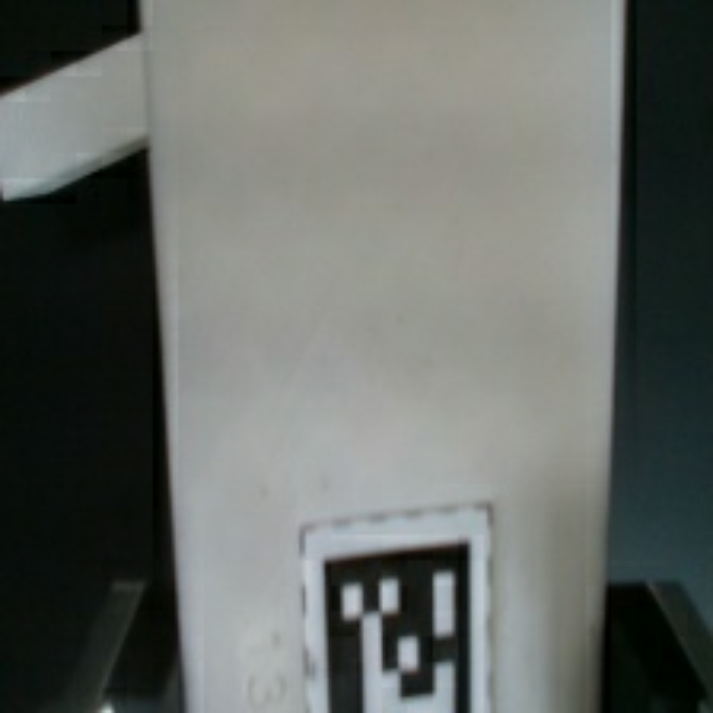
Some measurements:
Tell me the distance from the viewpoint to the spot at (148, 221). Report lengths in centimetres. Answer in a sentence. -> From the lens, the spot at (148, 221) is about 22 centimetres away.
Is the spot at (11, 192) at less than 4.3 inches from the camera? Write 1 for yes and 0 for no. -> 0
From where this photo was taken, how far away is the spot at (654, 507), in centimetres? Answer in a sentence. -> The distance between the lens and the spot at (654, 507) is 25 centimetres.
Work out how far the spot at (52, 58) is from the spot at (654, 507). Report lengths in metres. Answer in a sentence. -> The distance of the spot at (52, 58) from the spot at (654, 507) is about 0.30 metres.
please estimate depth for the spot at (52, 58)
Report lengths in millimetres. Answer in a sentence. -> The distance between the lens and the spot at (52, 58) is 210 millimetres.
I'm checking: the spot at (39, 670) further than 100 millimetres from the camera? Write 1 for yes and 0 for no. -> 1
